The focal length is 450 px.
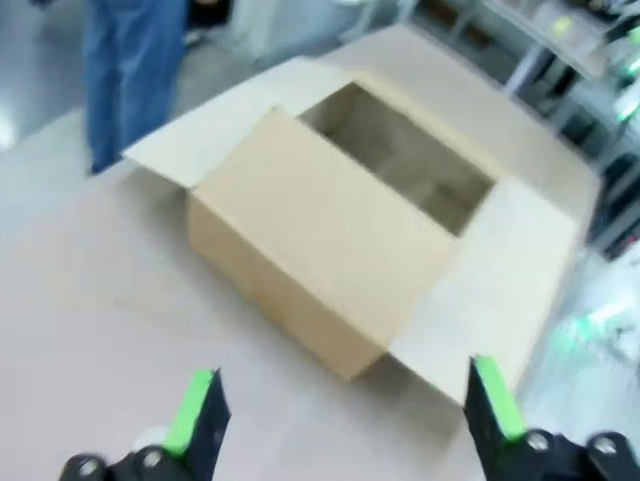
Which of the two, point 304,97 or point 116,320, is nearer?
point 116,320

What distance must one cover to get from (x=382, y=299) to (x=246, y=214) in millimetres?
150

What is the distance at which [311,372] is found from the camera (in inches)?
18.31

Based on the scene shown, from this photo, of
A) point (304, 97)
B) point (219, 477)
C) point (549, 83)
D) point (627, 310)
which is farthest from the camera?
point (549, 83)

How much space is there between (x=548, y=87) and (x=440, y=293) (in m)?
2.836

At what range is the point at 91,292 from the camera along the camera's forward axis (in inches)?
17.43

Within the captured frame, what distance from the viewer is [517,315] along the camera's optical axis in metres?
0.451

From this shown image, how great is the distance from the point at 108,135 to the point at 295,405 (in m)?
1.325

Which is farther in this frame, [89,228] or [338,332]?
[89,228]

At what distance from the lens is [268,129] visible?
0.438 metres

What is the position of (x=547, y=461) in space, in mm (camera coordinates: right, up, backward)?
(51, -50, -83)

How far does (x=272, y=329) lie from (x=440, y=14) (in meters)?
3.229

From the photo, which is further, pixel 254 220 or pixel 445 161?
pixel 445 161

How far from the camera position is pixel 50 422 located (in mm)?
354

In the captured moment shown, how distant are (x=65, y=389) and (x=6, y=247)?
0.192m

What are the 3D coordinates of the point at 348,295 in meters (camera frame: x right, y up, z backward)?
(0.025, -0.049, -0.397)

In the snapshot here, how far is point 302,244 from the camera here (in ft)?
1.346

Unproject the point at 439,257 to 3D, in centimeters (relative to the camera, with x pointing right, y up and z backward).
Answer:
(10.9, -1.6, -39.8)

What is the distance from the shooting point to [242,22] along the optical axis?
2079 millimetres

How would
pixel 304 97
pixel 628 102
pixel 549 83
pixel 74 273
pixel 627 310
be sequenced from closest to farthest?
pixel 74 273 < pixel 304 97 < pixel 627 310 < pixel 628 102 < pixel 549 83

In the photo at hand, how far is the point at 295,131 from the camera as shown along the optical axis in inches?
17.19

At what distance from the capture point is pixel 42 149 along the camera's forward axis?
1.507 metres

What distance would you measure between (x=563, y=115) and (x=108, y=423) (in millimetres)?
1860
